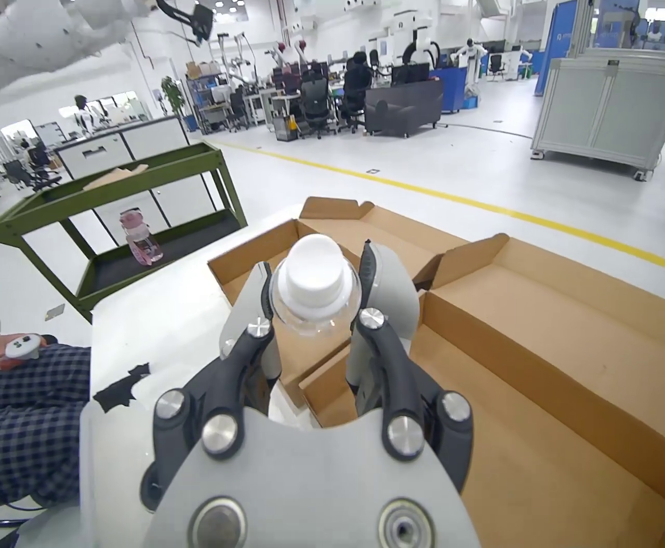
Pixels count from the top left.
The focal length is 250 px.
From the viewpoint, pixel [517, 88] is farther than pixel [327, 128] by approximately 63 centimetres.
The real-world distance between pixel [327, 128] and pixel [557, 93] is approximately 316 centimetres.
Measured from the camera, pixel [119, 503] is 25 centimetres away.
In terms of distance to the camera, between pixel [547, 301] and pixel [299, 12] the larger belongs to pixel [299, 12].
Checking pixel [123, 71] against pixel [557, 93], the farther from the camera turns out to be pixel [123, 71].
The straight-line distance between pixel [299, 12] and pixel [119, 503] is 777 centimetres.
